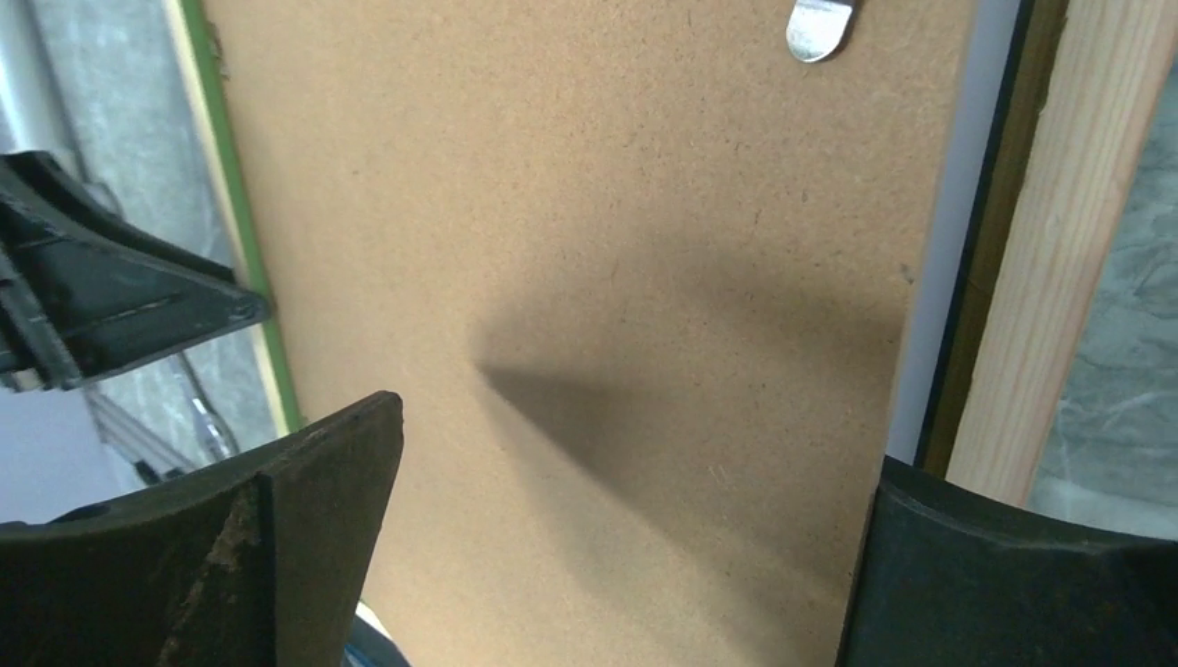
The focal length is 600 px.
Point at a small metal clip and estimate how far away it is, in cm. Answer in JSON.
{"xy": [811, 35], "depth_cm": 9.3}
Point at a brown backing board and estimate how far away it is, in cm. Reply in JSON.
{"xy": [595, 204], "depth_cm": 14.2}
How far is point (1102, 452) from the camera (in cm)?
13.2
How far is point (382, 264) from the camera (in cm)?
22.6
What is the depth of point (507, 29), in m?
0.138
